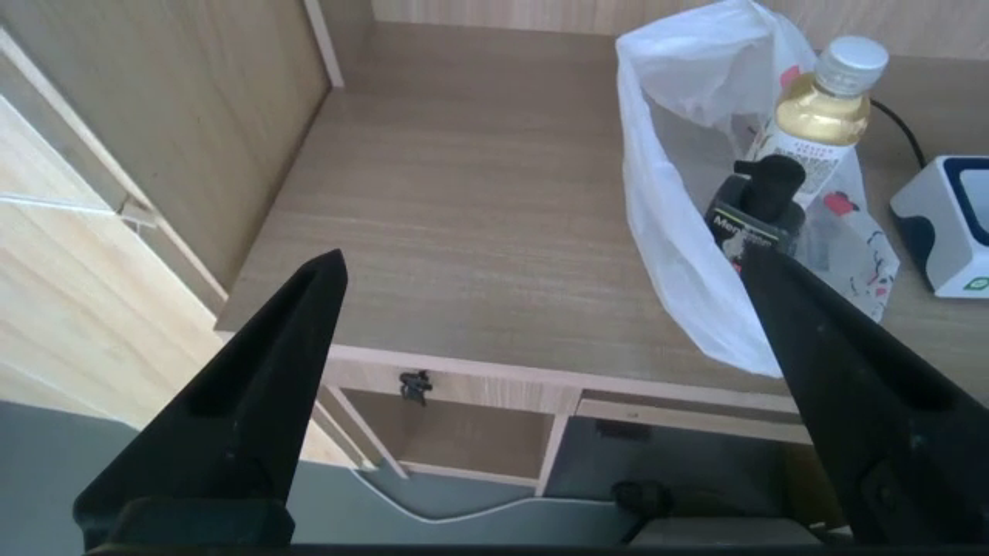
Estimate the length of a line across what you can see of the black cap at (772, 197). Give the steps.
Physical size ≈ 4.5 cm
Edge pixels: (767, 157), (775, 219)
Apparent size = √((775 − 767)² + (219 − 157)²) = 63 px
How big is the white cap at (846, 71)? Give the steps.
Physical size ≈ 4.5 cm
Edge pixels: (835, 93), (865, 38)
Apparent size = √((865 − 835)² + (93 − 38)²) = 63 px
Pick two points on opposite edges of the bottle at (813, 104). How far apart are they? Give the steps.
Physical size ≈ 6.2 cm
Edge pixels: (788, 85), (858, 139)
Apparent size = √((858 − 788)² + (139 − 85)²) = 88 px
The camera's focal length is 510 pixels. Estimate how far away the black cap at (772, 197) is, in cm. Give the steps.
Depth = focal length × physical size ÷ apparent size = 510 × 4.5 ÷ 63 = 36.4 cm
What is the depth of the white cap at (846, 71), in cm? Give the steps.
Depth = focal length × physical size ÷ apparent size = 510 × 4.5 ÷ 63 = 36.4 cm
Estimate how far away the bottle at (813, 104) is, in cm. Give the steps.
Depth = focal length × physical size ÷ apparent size = 510 × 6.2 ÷ 88 = 35.9 cm
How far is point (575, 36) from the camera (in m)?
0.667
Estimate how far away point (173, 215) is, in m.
0.394
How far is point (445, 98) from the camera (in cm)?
59.6
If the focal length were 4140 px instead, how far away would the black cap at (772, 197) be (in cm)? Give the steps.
Depth = focal length × physical size ÷ apparent size = 4140 × 4.5 ÷ 63 = 295.7 cm
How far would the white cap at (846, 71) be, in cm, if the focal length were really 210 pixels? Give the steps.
Depth = focal length × physical size ÷ apparent size = 210 × 4.5 ÷ 63 = 15.0 cm
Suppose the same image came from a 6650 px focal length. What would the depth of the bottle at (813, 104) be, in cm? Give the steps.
Depth = focal length × physical size ÷ apparent size = 6650 × 6.2 ÷ 88 = 468.5 cm
